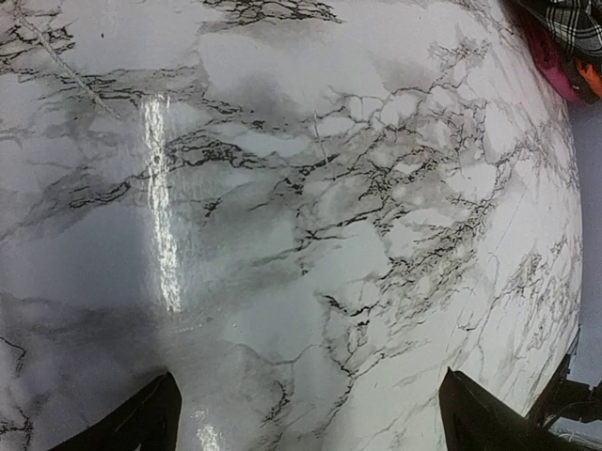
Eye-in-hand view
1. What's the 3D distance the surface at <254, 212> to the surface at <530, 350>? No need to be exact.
0.34 metres
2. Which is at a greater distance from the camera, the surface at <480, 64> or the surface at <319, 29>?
the surface at <480, 64>
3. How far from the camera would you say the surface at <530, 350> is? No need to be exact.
0.27 metres
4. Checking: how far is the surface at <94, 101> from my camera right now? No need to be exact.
0.08 metres
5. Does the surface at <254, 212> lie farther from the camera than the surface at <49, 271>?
yes
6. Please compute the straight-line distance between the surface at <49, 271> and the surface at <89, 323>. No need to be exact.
0.02 metres
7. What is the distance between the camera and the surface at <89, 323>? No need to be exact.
0.08 metres
